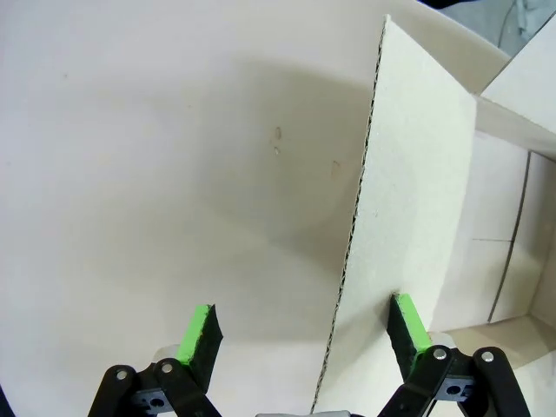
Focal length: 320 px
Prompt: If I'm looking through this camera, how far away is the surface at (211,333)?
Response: 12.8 cm.

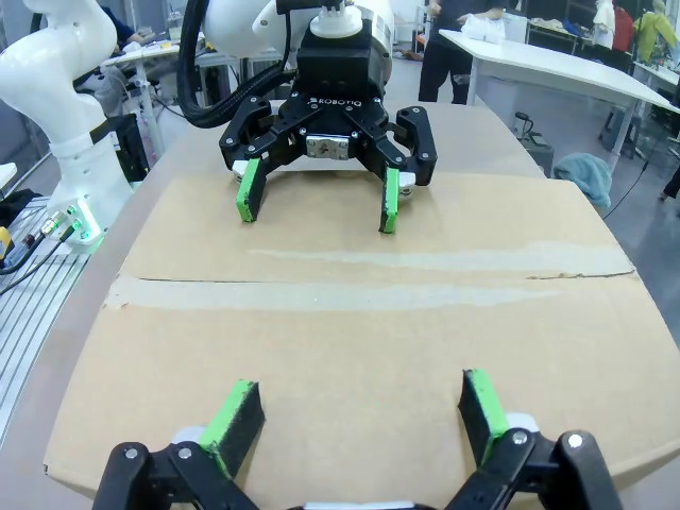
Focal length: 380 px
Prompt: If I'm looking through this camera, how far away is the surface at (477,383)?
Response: 12.2 cm.

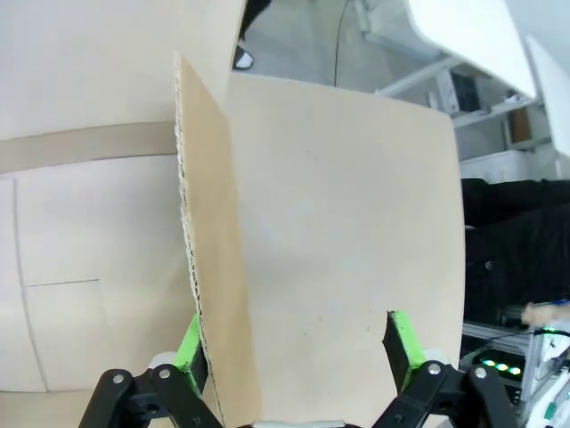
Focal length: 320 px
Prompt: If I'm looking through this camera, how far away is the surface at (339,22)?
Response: 150.2 cm.

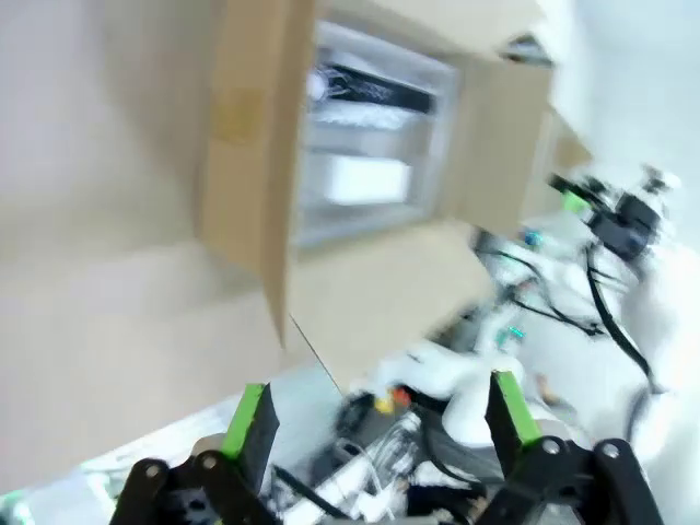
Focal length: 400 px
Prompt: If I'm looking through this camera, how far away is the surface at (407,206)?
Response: 52.7 cm.

